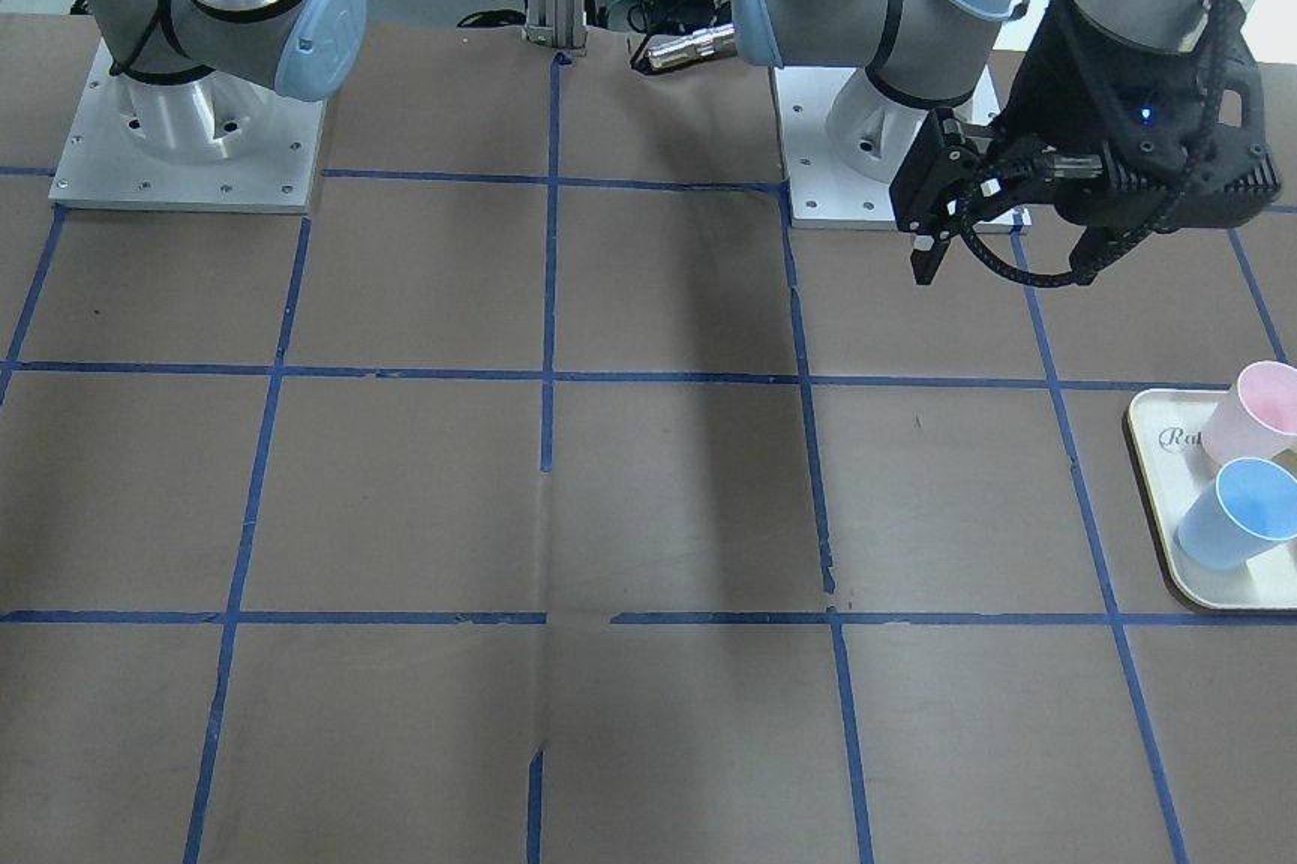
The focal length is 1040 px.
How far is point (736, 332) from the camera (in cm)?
100.4
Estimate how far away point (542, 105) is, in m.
1.145
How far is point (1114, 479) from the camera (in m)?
0.943
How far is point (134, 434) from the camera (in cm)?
91.5
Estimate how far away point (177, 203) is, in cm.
104.5
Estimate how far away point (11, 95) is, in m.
1.118
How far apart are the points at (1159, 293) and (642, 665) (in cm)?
65.7
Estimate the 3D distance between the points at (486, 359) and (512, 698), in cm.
32.5
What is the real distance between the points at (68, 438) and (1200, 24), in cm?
88.5
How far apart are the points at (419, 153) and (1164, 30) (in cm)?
83.0
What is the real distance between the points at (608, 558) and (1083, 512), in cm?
42.6
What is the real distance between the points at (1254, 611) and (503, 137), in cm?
84.5
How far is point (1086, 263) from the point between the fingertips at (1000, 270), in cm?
4.5
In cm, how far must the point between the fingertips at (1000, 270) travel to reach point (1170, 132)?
17.8
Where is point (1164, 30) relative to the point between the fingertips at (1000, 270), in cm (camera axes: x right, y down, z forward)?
0.2, -6.2, -17.3
